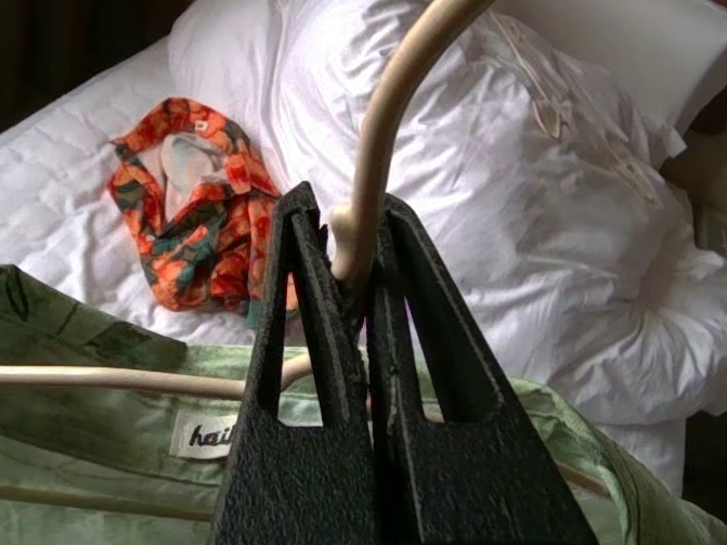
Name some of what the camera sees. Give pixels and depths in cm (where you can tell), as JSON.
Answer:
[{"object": "orange patterned garment", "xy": [193, 212], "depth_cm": 95.7}, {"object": "hanger", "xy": [377, 126]}]

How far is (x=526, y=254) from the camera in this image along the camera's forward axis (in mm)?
963

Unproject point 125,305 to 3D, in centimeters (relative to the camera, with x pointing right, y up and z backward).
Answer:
(-33.1, -4.5, -94.3)

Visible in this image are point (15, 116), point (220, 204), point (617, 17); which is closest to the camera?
point (220, 204)

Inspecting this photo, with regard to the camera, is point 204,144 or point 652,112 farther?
point 652,112

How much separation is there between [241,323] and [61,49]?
4.370ft

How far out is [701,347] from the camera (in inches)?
43.50

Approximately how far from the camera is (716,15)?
120.0 centimetres

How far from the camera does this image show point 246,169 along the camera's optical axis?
102.5 cm

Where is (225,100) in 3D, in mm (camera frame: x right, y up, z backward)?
(-230, 286, -1132)

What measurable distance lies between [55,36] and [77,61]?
0.456 ft

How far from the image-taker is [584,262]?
1.00m

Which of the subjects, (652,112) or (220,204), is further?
(652,112)

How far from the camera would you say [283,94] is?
1074mm

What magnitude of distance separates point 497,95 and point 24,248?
2.261ft

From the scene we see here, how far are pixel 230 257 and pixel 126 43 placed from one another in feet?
4.82

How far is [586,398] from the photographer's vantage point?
1.03 meters

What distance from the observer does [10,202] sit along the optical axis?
968 mm
